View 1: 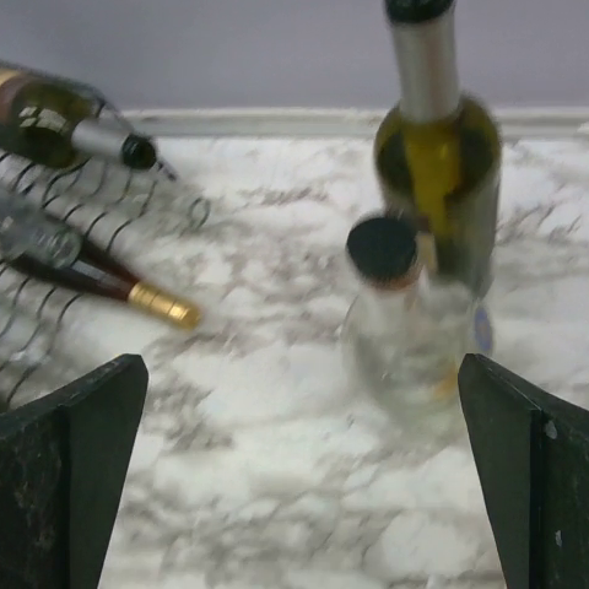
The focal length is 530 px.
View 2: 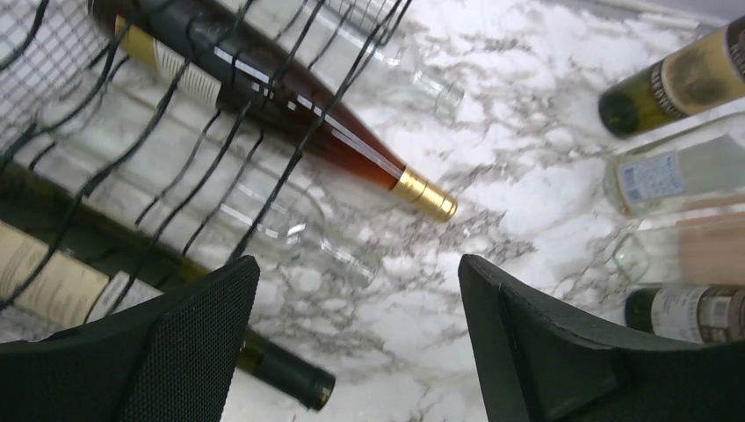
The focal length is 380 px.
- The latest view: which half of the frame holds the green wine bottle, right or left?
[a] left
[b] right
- b
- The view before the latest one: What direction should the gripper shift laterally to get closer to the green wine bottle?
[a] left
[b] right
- a
